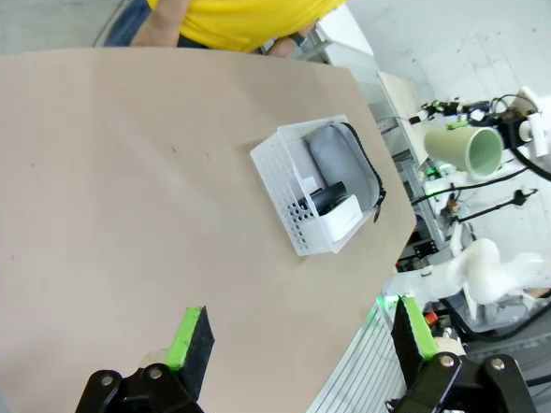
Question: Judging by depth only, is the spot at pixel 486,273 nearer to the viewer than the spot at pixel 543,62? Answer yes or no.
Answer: Yes

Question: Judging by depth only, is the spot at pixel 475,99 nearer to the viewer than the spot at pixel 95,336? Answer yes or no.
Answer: No

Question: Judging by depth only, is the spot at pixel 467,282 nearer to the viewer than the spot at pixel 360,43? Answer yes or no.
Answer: Yes

